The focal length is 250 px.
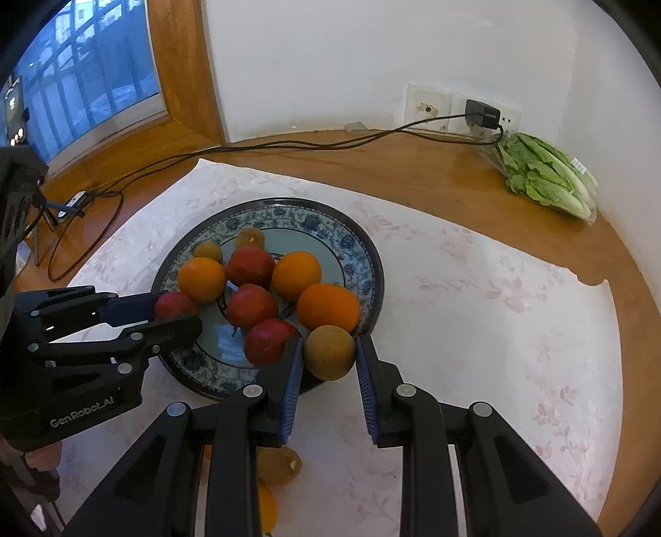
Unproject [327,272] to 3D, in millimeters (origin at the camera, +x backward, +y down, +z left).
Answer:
(-189, -4, 2)

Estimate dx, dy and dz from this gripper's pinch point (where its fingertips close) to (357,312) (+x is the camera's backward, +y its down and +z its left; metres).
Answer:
(-0.010, -0.017, -0.014)

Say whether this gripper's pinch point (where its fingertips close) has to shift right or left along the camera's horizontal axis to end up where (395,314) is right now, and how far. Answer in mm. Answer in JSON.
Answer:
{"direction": "right", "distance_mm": 44}

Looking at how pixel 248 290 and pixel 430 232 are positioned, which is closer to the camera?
pixel 248 290

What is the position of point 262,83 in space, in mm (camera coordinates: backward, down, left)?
(-323, -323, 113)

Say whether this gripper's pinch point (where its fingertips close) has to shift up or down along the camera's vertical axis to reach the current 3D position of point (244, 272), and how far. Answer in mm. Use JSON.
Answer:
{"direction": "up", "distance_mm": 40}

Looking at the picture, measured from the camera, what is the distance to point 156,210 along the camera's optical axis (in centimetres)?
26.8

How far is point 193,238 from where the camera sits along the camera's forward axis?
0.20m

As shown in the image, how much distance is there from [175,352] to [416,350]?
16.0cm

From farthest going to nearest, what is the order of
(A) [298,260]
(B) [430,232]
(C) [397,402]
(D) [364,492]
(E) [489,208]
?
(E) [489,208] → (B) [430,232] → (A) [298,260] → (D) [364,492] → (C) [397,402]

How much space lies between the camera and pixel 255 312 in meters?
0.14

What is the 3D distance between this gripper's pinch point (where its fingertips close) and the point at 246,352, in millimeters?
48

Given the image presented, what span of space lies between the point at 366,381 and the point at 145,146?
541 millimetres

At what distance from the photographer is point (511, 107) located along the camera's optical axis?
0.34m

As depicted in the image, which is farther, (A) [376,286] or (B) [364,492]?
(A) [376,286]

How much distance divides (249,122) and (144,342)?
0.42 meters

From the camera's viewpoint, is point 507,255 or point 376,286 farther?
point 507,255

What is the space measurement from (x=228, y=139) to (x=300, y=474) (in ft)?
1.62

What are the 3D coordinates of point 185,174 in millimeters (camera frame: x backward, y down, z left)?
(-338, -166, 232)

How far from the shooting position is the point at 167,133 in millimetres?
344

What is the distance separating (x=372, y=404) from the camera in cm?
7.6

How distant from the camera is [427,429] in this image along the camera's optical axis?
0.06 m

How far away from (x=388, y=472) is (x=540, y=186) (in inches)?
15.68

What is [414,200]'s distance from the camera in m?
0.27

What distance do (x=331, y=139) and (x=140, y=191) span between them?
1.105 feet

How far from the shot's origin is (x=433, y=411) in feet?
0.21

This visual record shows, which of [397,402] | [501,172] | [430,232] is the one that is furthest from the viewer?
[501,172]
